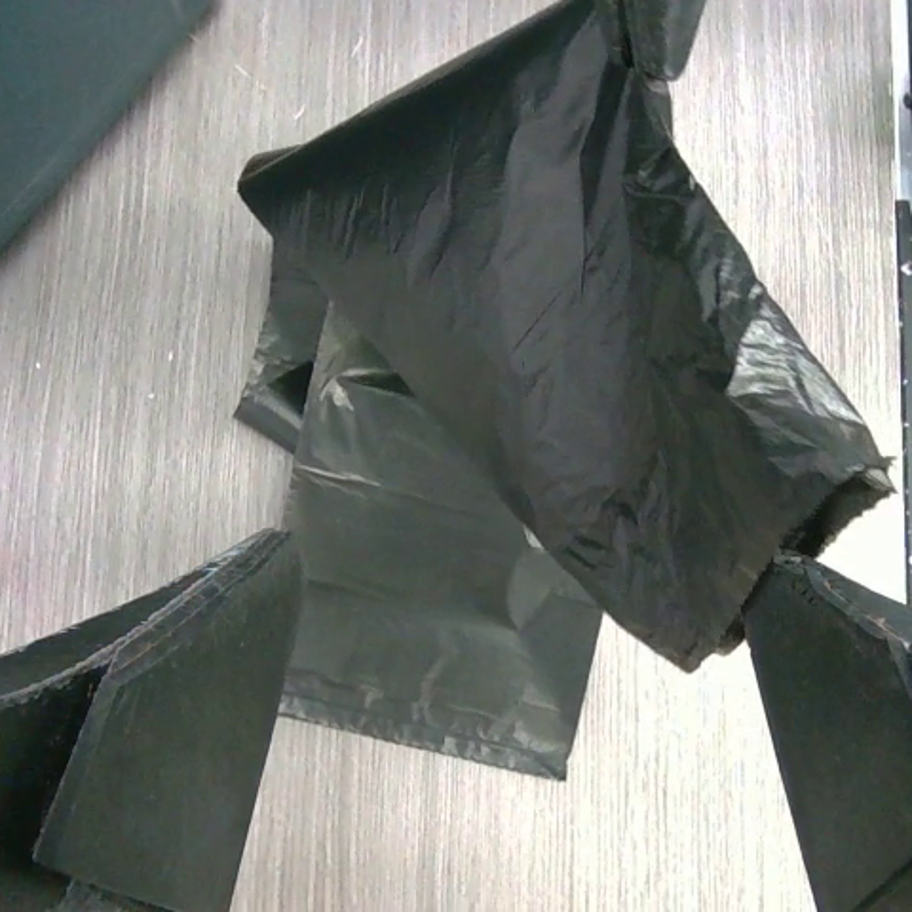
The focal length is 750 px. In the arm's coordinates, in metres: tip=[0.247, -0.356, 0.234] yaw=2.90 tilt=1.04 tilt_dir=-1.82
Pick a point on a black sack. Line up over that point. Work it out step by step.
Black sack: pixel (508, 223)
Where the gripper would land: (519, 571)
Error right in the picture ≈ -0.003 m
Error up in the picture ≈ 0.082 m
Picture right, in the arm's axes = (cos(yaw), sin(yaw)) = (cos(2.90), sin(2.90)) = (-0.971, 0.239)
Picture up, in the arm's axes = (-sin(yaw), cos(yaw)) = (-0.239, -0.971)
Move = error right × picture right + error up × picture up = -0.003 × (-0.971, 0.239) + 0.082 × (-0.239, -0.971) = (-0.017, -0.080) m
Target = tip + move = (0.247, -0.356) + (-0.017, -0.080) = (0.230, -0.436) m
Distance to move = √((-0.017)² + (-0.080)²) = 0.082 m
Lined up already (within 0.02 m)? 0.082 ≥ 0.02, so no
